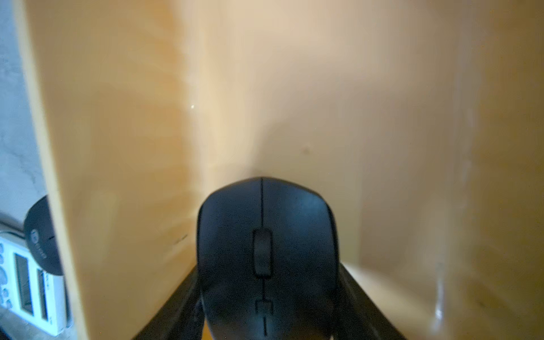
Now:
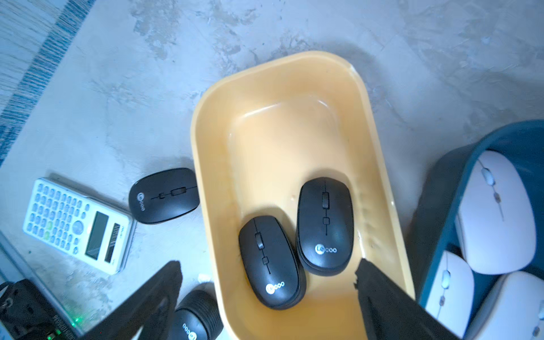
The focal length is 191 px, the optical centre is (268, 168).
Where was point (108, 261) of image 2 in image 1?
[45, 318]
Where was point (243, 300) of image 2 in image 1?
out of view
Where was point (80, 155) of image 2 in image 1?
out of view
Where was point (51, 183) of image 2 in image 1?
out of view
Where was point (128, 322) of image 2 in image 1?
on the gripper
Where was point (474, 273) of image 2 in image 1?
out of view
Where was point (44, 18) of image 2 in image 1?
out of view
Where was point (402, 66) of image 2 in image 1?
out of view
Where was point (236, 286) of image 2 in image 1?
out of view
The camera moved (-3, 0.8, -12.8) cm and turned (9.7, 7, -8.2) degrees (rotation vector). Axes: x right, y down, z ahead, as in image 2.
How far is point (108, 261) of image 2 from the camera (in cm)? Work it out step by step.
Same point in image 1: (45, 318)
Lens distortion: small, but non-square pixels can throw off triangulation
Depth by eye ≈ 25.6 cm
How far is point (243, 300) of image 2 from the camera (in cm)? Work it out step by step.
Same point in image 1: out of view, so can't triangulate
Depth by eye ≈ 19.4 cm
